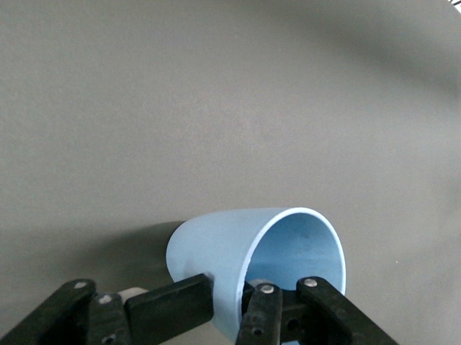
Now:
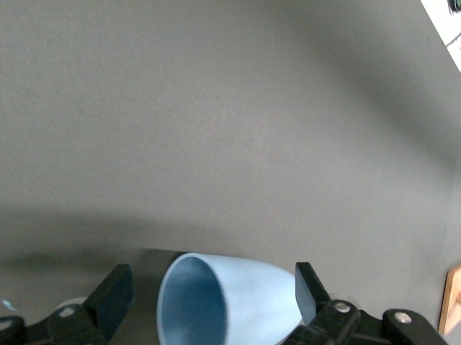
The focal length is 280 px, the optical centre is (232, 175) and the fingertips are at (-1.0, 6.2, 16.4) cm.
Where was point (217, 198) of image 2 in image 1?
[221, 189]
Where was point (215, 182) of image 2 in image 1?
[215, 175]
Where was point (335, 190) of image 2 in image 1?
[336, 148]
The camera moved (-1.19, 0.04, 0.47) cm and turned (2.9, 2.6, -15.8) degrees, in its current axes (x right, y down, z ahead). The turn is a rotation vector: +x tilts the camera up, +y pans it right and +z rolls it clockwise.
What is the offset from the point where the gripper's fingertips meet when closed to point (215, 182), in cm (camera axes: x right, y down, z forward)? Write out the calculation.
Same point in image 1: (215, 175)
Lens distortion: small
Without the rotation = (215, 175) rotated by (-2.9, -2.6, 15.8) degrees = (201, 183)
Parallax in x = 201 - 215 = -14 px
Pixels from centre = 201 - 232 = -31 px
Depth = (focal length * move right - pixels from centre * move ahead) / parallax = (280 * (-1.19) - (-31) * 0.47) / (-14) = (-333.2 - (-14.57)) / (-14) = -318.63 / (-14) = 22.8 cm
Right of the camera = (x - centre x) * depth / focal length = (215 - 232) * 22.8 / 280 = -1.4 cm
Down from the camera = (y - centre y) * depth / focal length = (182 - 175) * 22.8 / 280 = 0.6 cm
Offset = (right, down, depth) - fingertips = (-1.4, 0.6, 22.8) - (-1.0, 6.2, 16.4) = (-0.4, -5.6, 6.4) cm
If I closed now, would that point be between the fingertips? no
